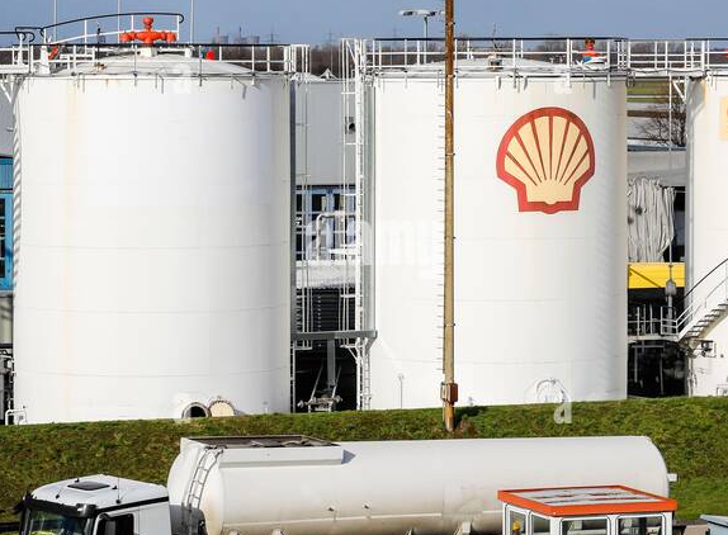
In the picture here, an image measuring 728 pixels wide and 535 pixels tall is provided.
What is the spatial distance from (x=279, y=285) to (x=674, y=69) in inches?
452

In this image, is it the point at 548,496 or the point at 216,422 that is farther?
the point at 216,422

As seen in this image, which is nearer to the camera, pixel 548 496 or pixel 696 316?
pixel 548 496

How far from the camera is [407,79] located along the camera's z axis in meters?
48.2

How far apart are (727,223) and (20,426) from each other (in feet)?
59.9

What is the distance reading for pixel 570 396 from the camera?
48086mm

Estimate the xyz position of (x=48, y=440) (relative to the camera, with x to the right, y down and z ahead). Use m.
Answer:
(-6.63, 3.64, 43.04)

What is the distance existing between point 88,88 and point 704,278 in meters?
16.2

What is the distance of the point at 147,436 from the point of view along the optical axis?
43.4 meters

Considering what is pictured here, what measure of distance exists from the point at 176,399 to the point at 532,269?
29.1 feet

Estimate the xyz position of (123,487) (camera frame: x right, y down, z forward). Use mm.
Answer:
(-3677, 3367, 31276)

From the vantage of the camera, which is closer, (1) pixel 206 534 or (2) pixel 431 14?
(1) pixel 206 534

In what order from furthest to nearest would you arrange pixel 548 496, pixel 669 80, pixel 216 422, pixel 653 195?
pixel 653 195 → pixel 669 80 → pixel 216 422 → pixel 548 496

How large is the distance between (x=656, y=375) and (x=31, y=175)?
17.7 m

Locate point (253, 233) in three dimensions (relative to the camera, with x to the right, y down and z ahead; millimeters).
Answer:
(-2489, -753, 45940)

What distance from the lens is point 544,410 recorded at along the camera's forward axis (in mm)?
46523

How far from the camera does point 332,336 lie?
48982mm

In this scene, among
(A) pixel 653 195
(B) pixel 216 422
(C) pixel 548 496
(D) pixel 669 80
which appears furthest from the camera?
(A) pixel 653 195

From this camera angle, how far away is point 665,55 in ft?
165

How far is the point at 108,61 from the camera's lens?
149 feet

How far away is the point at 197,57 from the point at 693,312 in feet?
46.6

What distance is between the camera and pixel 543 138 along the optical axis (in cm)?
4779

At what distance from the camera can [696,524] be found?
38015 mm
